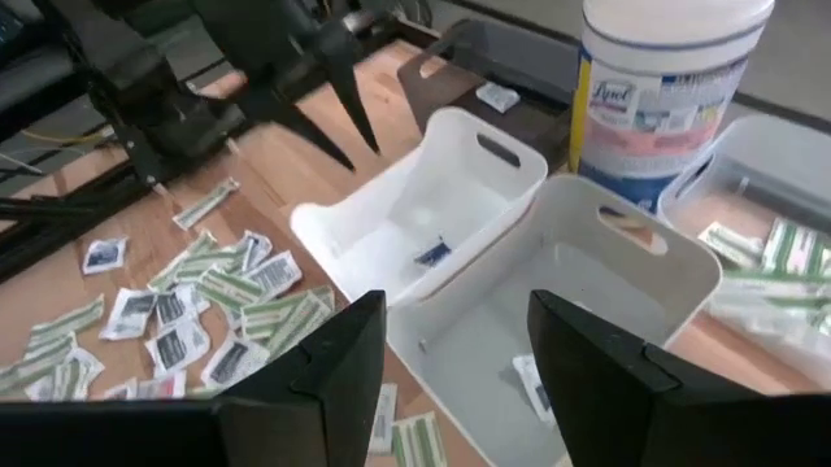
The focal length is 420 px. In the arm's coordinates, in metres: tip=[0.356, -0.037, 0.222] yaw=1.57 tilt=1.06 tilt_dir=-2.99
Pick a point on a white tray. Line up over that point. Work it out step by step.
White tray: pixel (457, 335)
Spot straight below the gripper: (523, 466)
Gap right in the picture ≈ -0.040 m
Gap up in the picture ≈ 0.099 m
Picture right, in the arm's axes = (cos(yaw), sin(yaw)) = (cos(1.57), sin(1.57)) = (0.001, 1.000)
Picture up, in the arm's axes = (-sin(yaw), cos(yaw)) = (-1.000, 0.001)
Move = gap right * picture right + gap up * picture up = -0.040 * (0.001, 1.000) + 0.099 * (-1.000, 0.001) = (-0.099, -0.040) m
Goal = tip + move = (0.356, -0.037) + (-0.099, -0.040) = (0.257, -0.077) m
Length of the move = sqrt((-0.099)^2 + (-0.040)^2) = 0.107 m
Lined up before the move (within 0.02 m)? 0.107 >= 0.02, so no
